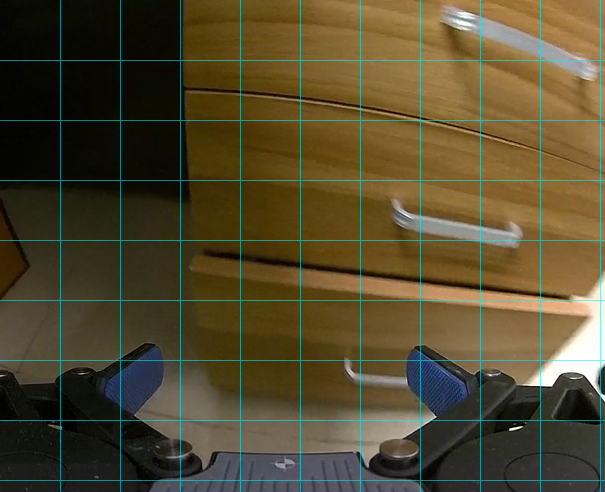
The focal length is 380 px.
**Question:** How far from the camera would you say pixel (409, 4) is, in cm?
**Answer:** Pixel (409, 4) sits about 17.5 cm away.

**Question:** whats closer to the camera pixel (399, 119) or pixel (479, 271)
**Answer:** It looks like pixel (399, 119) is nearer.

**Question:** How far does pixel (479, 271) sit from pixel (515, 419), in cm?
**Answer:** About 25.2 cm apart.

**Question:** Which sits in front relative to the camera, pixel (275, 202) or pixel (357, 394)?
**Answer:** The nearer one is pixel (275, 202).

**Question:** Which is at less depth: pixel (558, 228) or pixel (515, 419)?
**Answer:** Pixel (515, 419) is closest.

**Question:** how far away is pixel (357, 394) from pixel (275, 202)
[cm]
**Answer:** My estimate is 27.3 cm.

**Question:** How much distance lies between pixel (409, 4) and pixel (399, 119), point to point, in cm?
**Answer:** About 7.5 cm, straight-line.

